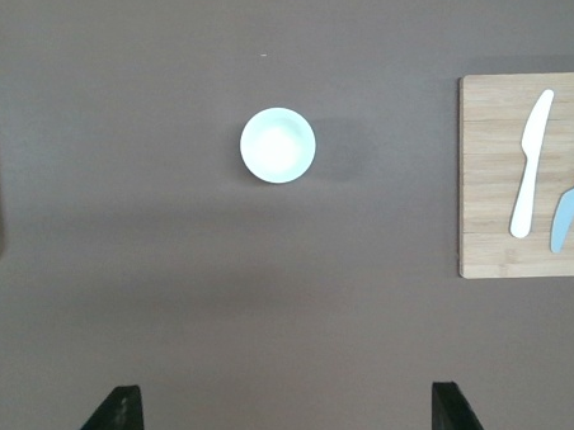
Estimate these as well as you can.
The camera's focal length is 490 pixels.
point 0,22 range from camera	58.9 cm
point 285,36 distance to camera	57.0 cm
point 429,351 → point 89,382 length	42.6 cm
